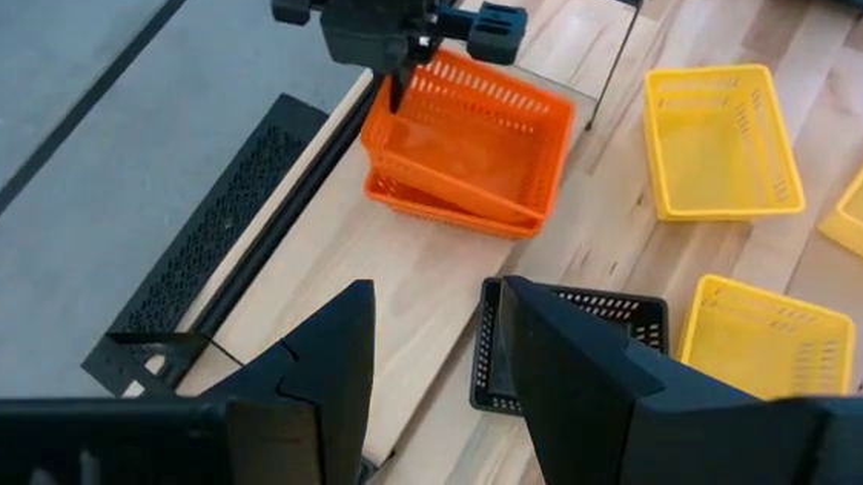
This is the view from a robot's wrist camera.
Query: To centre the black basket at (636, 313) in the frame, would a right or left pan of the camera help?
[A] left
[B] right
Result: [B] right
Query: After a vertical flip (top swapped with bottom), which half of the image would the part of the black basket at (636, 313) be in, left or right?
[A] right
[B] left
Result: [A] right
